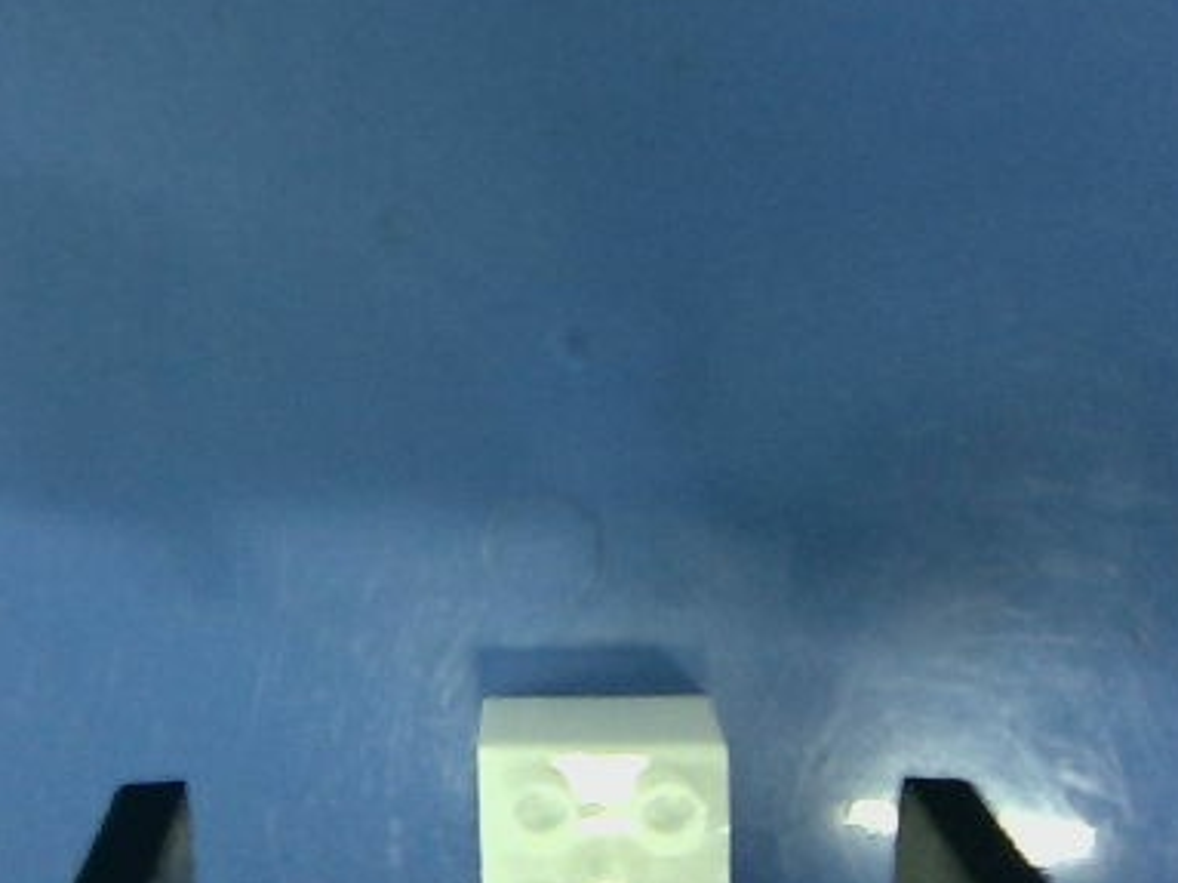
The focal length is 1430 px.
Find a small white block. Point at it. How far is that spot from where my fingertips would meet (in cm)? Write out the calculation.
Where the fingertips would meet: at (552, 825), depth ≈ 16.0 cm
Small white block: at (604, 838), depth ≈ 18.8 cm
Ahead = object depth − fingertip depth = 18.8 − 16.0 = 2.8 cm
Right of the fingertips ≈ 0.9 cm
Down from the fingertips ≈ 1.2 cm
Distance = √(ahead² + right² + down²) = √(2.8² + 0.9² + 1.2²) = 3.2 cm
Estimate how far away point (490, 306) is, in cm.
20.3
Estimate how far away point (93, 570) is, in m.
0.210
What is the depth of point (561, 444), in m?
0.204
